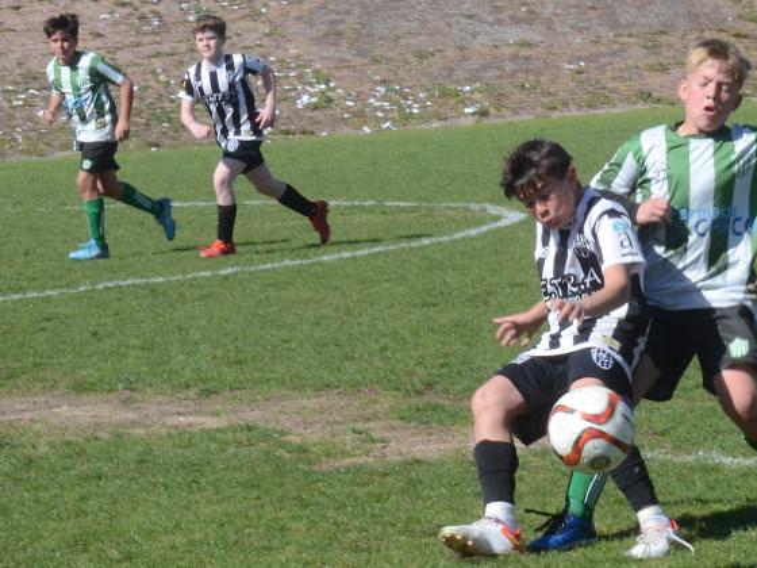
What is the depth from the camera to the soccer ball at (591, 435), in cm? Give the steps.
Edge pixels: (547, 429), (634, 429)
Real span parallel to the image plane ≈ 24.7 cm
Span in the image = 634 - 547 = 87 px
Focal length ≈ 3370 px
Distance from the camera = focal length · real span / span in the image = 3370 · 24.7 / 87 = 956.8 cm
